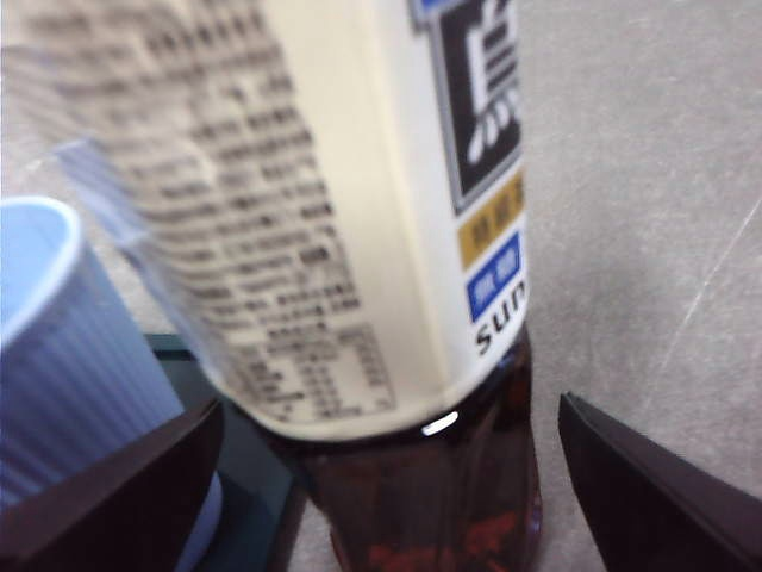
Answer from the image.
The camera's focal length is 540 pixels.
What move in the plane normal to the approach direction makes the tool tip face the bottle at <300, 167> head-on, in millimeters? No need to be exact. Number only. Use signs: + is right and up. -10, 64
